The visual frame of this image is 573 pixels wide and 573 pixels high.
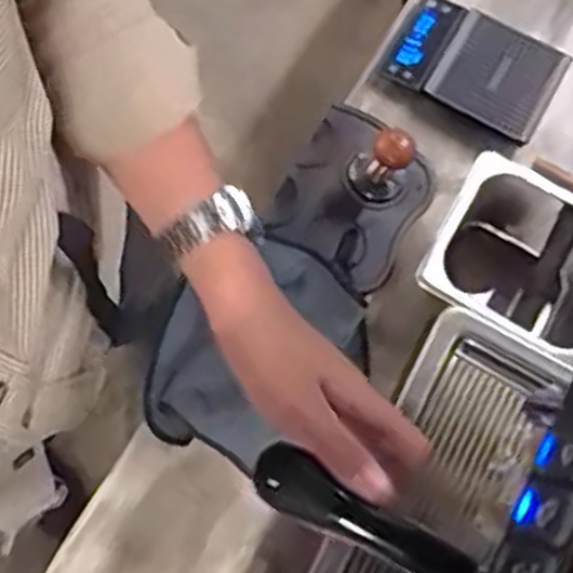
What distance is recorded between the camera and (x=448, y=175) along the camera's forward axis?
0.920m

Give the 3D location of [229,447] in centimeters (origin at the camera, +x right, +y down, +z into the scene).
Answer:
(-5.6, 14.9, 78.4)

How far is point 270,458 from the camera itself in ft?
1.607

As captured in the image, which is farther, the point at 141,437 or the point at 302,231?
the point at 302,231

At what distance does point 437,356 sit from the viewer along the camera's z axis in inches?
27.48

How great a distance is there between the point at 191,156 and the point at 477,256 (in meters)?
0.498

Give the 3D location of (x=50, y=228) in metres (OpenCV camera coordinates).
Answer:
(-0.123, -0.030, 0.411)

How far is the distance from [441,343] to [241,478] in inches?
9.49

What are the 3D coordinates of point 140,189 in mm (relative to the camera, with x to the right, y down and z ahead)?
(-90, -59, 491)

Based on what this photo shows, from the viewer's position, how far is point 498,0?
0.977 m

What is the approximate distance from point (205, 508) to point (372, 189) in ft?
1.238

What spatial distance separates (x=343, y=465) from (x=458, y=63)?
0.619 metres

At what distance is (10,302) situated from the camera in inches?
14.91

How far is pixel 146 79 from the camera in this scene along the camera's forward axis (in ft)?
1.553

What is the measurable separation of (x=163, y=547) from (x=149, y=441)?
0.097 m

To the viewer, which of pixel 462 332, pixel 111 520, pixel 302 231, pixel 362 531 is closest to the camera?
pixel 362 531

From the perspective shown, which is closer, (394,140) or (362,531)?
(362,531)

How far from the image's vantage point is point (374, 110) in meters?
0.946

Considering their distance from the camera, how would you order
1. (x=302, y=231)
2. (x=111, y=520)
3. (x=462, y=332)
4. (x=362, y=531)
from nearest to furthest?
(x=362, y=531) < (x=462, y=332) < (x=111, y=520) < (x=302, y=231)

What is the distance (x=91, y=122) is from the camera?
1.548 ft

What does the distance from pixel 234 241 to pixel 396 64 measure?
528 millimetres

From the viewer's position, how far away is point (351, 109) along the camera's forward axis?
0.923 metres

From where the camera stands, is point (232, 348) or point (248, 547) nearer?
point (232, 348)
